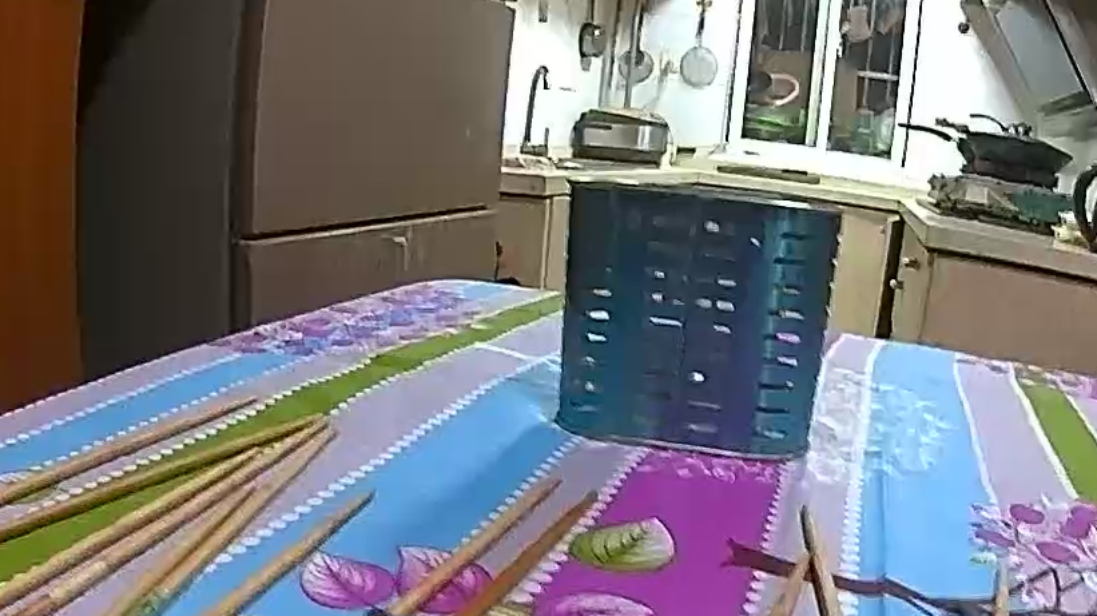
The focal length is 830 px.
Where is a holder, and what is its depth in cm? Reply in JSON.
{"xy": [699, 337], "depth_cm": 43.7}
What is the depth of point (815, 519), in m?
0.38
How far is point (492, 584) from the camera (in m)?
0.29
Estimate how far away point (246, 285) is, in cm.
84.8
